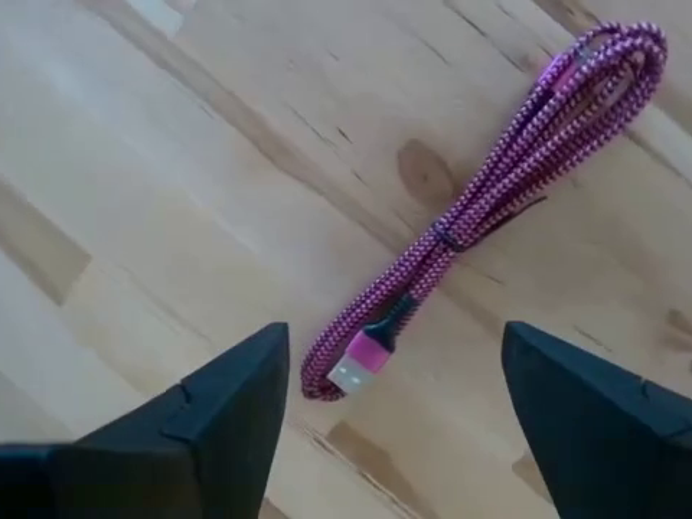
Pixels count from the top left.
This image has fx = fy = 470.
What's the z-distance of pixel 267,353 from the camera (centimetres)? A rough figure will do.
9 cm
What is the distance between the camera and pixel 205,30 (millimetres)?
176 mm
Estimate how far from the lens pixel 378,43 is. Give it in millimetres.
165 mm
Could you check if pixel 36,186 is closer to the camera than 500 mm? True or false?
true
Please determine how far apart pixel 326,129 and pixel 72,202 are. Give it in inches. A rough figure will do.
5 in
